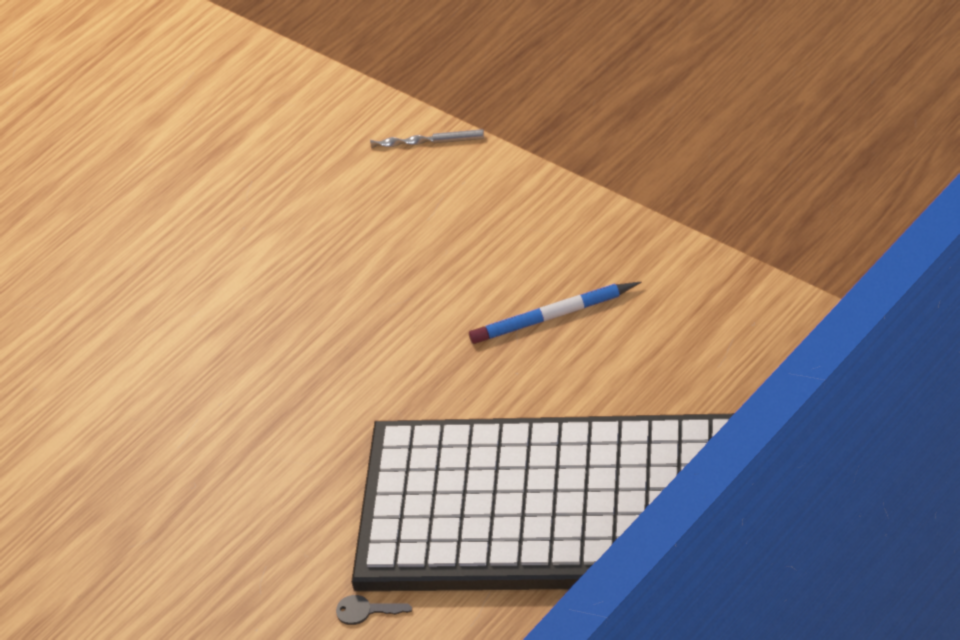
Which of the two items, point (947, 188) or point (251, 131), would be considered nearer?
point (947, 188)

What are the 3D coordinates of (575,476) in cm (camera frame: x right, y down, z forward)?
(5.9, 9.7, 153.0)

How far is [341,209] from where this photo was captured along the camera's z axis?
174.9 centimetres

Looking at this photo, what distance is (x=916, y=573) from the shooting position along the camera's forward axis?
3.869ft

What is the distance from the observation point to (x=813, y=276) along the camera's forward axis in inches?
108.53

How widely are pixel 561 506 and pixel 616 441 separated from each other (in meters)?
0.06

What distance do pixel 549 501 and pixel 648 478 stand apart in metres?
0.06

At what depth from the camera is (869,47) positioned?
3.01 m

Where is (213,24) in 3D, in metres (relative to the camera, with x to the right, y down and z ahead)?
(-0.207, -0.229, 1.912)

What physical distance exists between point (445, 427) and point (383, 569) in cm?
11.5

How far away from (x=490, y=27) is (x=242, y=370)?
1540 millimetres

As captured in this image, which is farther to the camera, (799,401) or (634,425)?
(634,425)

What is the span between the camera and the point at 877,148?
2.89m

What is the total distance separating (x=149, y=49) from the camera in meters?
1.90

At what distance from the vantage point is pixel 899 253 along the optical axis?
1045 millimetres

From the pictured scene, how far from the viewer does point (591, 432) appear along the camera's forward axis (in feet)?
5.11

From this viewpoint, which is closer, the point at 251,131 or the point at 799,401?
the point at 799,401
